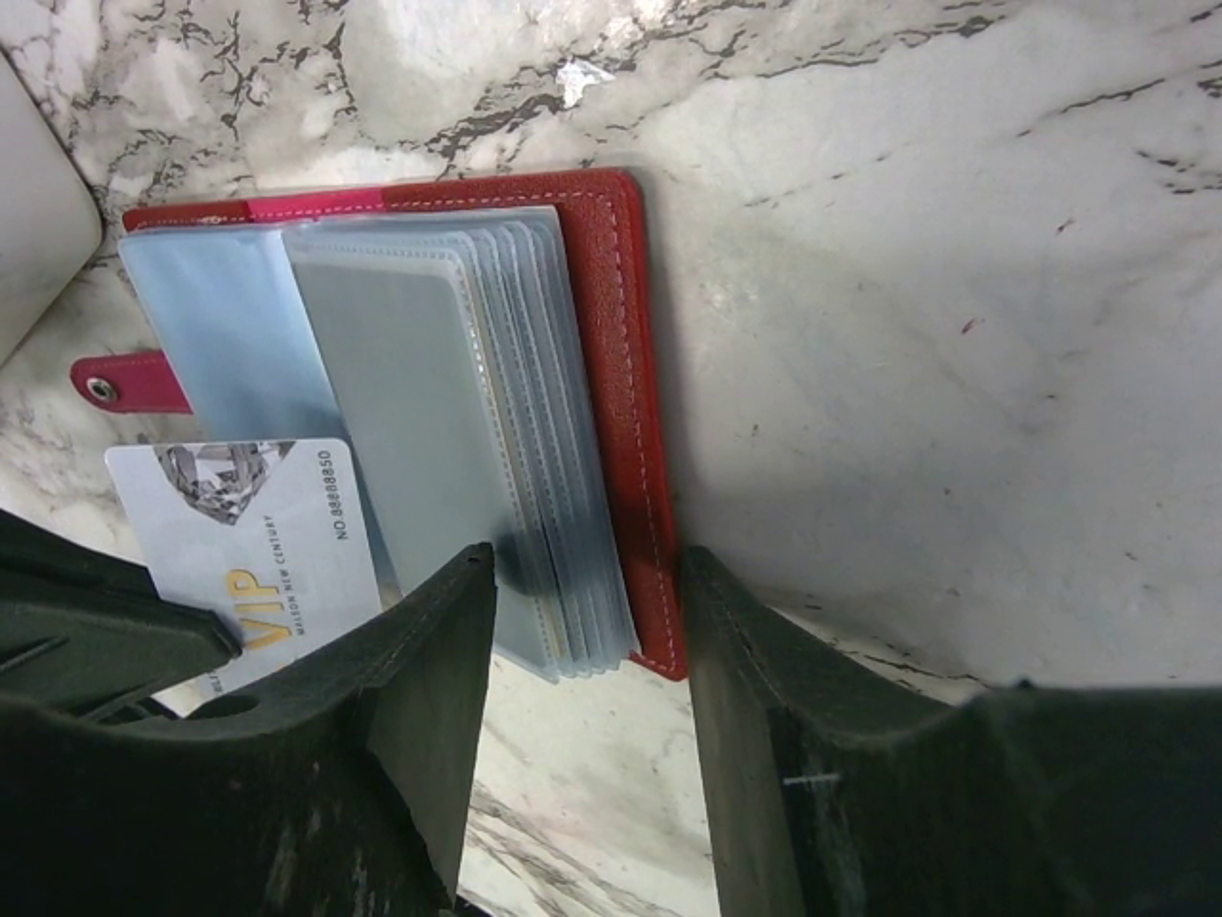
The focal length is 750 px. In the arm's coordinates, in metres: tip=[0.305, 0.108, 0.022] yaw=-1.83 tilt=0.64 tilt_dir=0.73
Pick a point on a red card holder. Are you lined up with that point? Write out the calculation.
Red card holder: pixel (600, 209)
Spot straight below the gripper: (587, 561)
Error right in the image ≈ 0.002 m
Error up in the image ≈ 0.068 m
Image right, in the arm's axes = (cos(yaw), sin(yaw)) = (cos(-1.83), sin(-1.83)) = (-0.256, -0.967)
Image up, in the arm's axes = (-sin(yaw), cos(yaw)) = (0.967, -0.256)
Move = error right · image right + error up · image up = 0.002 · (-0.256, -0.967) + 0.068 · (0.967, -0.256) = (0.065, -0.019) m
Target = tip + move = (0.305, 0.108) + (0.065, -0.019) = (0.370, 0.089) m
Length of the move = √(0.065² + (-0.019)²) = 0.068 m
Lined up (within 0.02 m)? 0.068 ≥ 0.02, so no
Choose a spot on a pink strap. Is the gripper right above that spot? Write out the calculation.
Pink strap: pixel (128, 383)
Spot straight below the gripper: (587, 561)
Error right in the image ≈ -0.170 m
Error up in the image ≈ 0.001 m
Image right, in the arm's axes = (cos(yaw), sin(yaw)) = (cos(-1.83), sin(-1.83)) = (-0.256, -0.967)
Image up, in the arm's axes = (-sin(yaw), cos(yaw)) = (0.967, -0.256)
Move = error right · image right + error up · image up = -0.170 · (-0.256, -0.967) + 0.001 · (0.967, -0.256) = (0.044, 0.164) m
Target = tip + move = (0.305, 0.108) + (0.044, 0.164) = (0.349, 0.272) m
Length of the move = √(0.044² + 0.164²) = 0.170 m
Lined up (within 0.02 m)? 0.170 ≥ 0.02, so no
